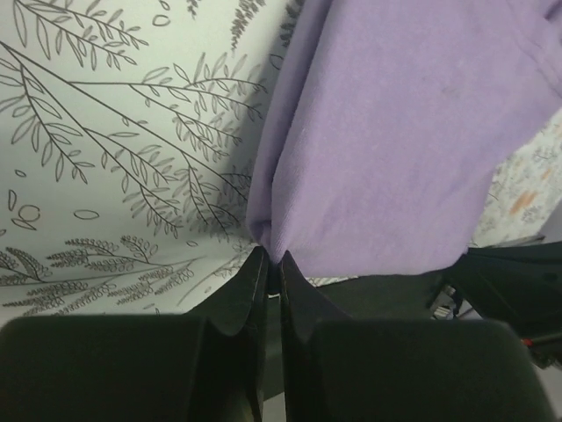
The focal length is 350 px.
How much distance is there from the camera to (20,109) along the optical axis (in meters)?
0.094

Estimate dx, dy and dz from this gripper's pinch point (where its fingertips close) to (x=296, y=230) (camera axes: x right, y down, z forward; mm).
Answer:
(11, -11, 0)

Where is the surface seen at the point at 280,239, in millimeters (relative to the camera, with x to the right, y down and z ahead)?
(3, 10, 143)

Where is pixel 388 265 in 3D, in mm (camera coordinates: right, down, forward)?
(69, 30, 207)

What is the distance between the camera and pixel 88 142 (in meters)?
0.108

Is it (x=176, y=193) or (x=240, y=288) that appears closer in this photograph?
(x=240, y=288)

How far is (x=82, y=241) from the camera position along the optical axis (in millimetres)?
124

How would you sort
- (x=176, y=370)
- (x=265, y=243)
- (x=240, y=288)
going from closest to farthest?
1. (x=176, y=370)
2. (x=240, y=288)
3. (x=265, y=243)

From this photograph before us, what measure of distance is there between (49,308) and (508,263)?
0.293 meters

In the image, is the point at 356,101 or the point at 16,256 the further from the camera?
the point at 356,101

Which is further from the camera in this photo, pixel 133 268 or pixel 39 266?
pixel 133 268

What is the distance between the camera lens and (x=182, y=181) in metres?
0.135

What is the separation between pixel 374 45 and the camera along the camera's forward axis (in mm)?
130

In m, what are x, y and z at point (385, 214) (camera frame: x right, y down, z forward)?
(0.057, 0.000, 0.178)

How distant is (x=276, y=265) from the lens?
4.86 inches

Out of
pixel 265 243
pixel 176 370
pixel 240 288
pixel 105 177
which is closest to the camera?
pixel 176 370

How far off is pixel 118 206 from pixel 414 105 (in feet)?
0.432

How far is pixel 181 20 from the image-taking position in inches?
4.14

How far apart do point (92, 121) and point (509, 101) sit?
8.44 inches

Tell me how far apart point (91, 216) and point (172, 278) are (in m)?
0.050

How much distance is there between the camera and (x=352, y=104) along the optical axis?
0.135 metres

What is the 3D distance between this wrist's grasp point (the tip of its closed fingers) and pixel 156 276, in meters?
0.052

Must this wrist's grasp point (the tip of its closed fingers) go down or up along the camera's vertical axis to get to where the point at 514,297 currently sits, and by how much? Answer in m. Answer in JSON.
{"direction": "down", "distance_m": 0.046}

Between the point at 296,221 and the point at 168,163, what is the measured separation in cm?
5.7

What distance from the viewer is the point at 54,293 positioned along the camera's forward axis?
0.128 meters

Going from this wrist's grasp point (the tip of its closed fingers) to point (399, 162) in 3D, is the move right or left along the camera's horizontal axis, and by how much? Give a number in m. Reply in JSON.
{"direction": "right", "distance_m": 0.062}
